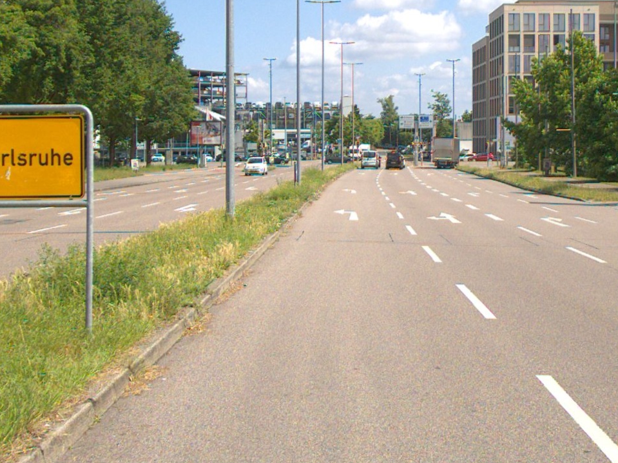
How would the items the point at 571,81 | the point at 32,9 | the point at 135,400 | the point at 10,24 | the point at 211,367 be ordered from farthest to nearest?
the point at 571,81 → the point at 32,9 → the point at 10,24 → the point at 211,367 → the point at 135,400

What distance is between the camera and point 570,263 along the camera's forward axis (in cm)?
1623

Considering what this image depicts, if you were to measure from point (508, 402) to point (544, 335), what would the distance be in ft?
9.42

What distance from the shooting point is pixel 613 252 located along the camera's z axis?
18.6 m

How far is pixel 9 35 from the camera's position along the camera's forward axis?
4394 cm

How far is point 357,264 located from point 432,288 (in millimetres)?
3032

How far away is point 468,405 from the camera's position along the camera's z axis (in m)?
6.39

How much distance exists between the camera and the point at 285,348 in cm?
834

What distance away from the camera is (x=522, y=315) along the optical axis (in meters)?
10.6

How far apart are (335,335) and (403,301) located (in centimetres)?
251

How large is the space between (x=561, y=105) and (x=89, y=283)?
69.3 metres

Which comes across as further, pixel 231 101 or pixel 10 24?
pixel 10 24

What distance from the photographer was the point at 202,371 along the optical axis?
748 centimetres

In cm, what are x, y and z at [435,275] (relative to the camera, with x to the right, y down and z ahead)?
(174, 58, 1422)

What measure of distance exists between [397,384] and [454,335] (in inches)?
86.1

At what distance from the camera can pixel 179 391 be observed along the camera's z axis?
6813mm

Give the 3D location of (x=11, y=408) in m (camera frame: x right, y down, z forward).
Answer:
(-1.43, 0.81, 5.18)

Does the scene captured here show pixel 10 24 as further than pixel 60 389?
Yes

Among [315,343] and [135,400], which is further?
[315,343]

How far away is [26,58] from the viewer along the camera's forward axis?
4603 cm

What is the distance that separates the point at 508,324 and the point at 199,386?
12.7 feet

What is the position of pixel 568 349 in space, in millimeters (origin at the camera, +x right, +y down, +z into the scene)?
(2149, 935, 8590)

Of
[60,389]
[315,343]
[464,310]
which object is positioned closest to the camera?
[60,389]
